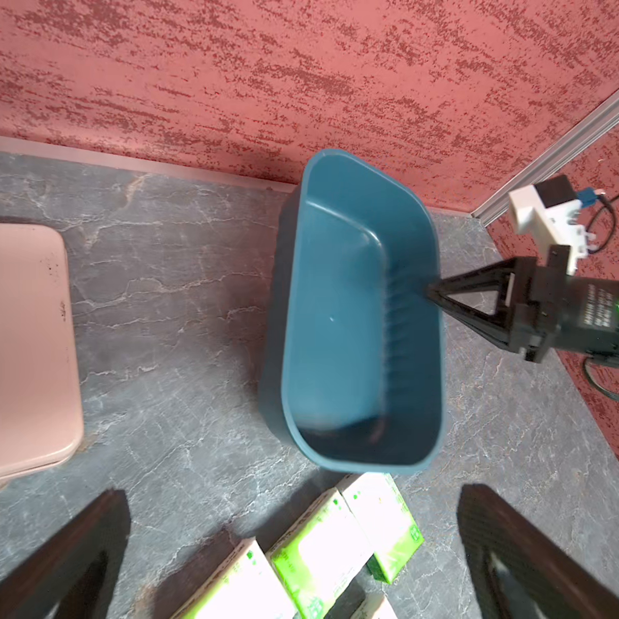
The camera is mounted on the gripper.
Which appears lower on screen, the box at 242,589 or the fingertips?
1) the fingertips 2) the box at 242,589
2

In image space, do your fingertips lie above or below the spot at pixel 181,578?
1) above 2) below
1

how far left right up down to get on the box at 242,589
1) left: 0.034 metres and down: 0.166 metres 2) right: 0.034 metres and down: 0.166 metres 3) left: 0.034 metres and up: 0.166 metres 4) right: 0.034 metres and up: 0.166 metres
1

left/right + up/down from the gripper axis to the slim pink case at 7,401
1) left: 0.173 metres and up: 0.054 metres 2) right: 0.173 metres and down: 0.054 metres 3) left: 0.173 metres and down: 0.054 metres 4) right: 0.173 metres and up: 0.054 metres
3

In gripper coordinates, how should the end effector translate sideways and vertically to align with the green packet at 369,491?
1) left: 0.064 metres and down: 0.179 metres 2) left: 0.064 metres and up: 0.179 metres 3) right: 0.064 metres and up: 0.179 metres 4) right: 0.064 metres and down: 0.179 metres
4

